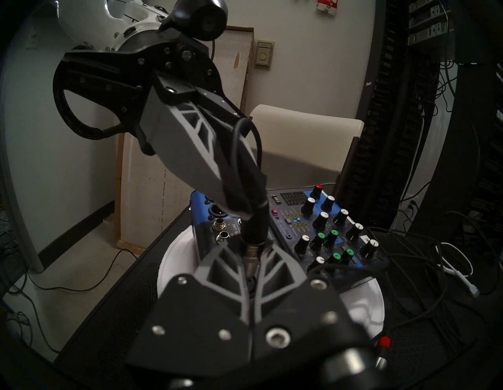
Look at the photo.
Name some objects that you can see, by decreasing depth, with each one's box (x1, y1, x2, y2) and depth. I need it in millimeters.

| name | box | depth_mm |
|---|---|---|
| beige wall switch | [255, 40, 274, 70] | 892 |
| white chair | [250, 105, 364, 189] | 777 |
| blue audio mixer | [191, 185, 389, 292] | 219 |
| red and silver audio plug | [376, 336, 391, 370] | 133 |

